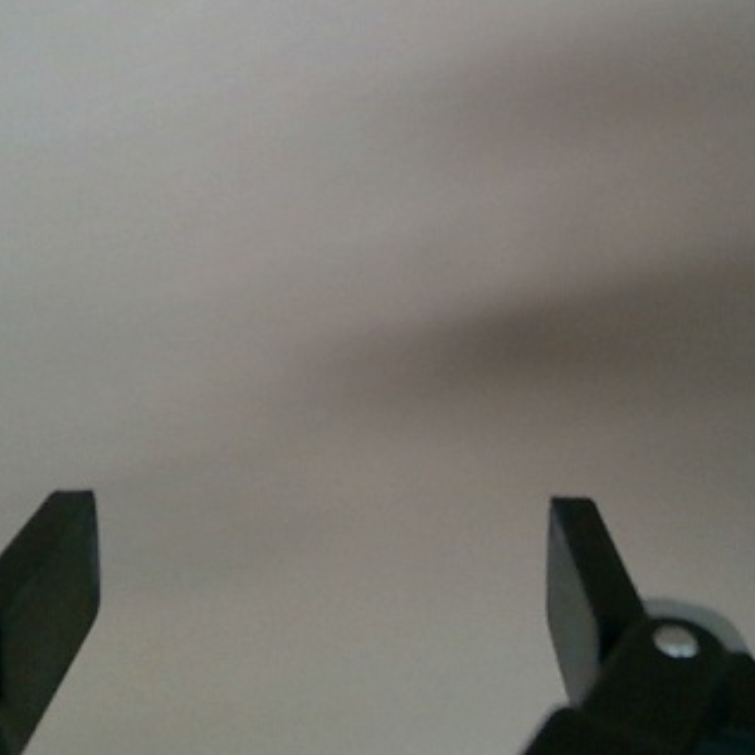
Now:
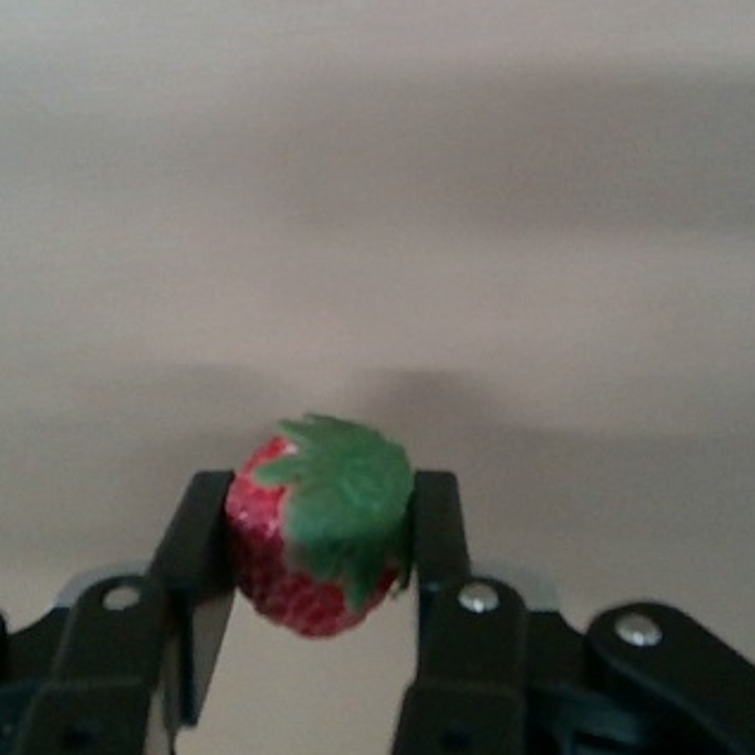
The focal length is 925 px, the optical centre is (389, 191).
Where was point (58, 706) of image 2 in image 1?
on the gripper
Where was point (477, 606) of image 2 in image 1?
on the gripper
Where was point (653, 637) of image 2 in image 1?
on the gripper
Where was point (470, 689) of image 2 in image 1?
on the gripper
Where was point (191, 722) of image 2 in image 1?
on the gripper
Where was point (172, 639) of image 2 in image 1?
on the gripper
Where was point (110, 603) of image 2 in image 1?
on the gripper
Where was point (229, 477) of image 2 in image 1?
on the gripper
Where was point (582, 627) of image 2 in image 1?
on the gripper
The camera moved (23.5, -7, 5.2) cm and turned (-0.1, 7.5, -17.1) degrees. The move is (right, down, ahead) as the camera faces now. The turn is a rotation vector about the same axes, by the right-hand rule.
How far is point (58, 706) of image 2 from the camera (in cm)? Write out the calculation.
Match in image 1: it moves with the camera, so can't triangulate
Depth ≈ 9.2 cm
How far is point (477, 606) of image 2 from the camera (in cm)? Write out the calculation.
Match in image 1: it moves with the camera, so can't triangulate
Depth ≈ 11.5 cm
